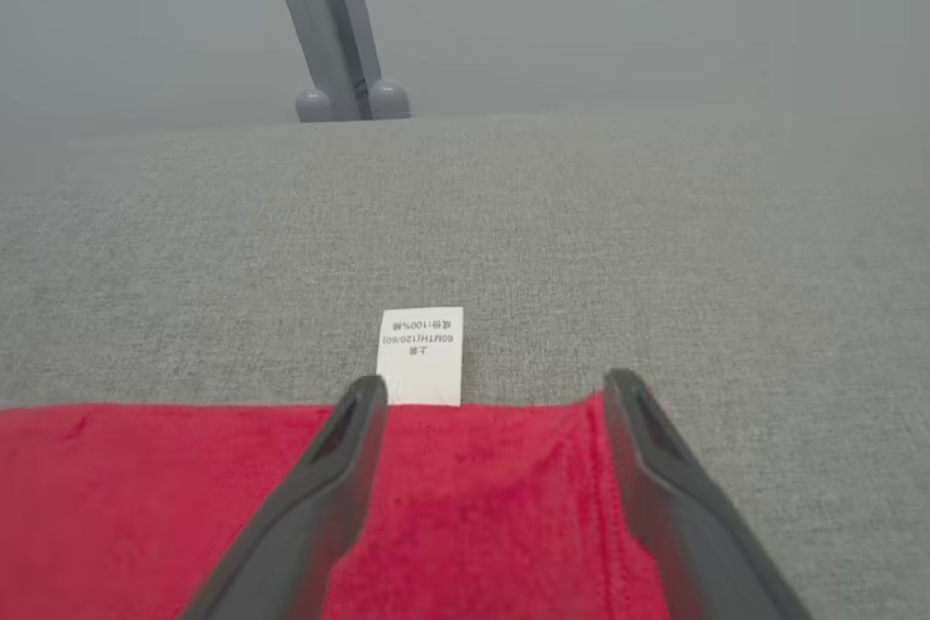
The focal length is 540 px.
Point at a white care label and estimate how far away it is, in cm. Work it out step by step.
Location: (421, 354)
Edge pixels: (420, 308), (420, 403)
Span in pixels = 403 - 308 = 95 px
Real span ≈ 2.9 cm
Distance from the camera = focal length * real span / span in pixels = 540 * 2.9 / 95 = 16.5 cm
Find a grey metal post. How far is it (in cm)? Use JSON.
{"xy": [325, 13], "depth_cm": 48.8}
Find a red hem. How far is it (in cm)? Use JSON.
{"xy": [490, 515], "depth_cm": 14.0}
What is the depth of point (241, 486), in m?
0.149
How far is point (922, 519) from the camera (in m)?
0.141
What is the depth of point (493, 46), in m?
0.502
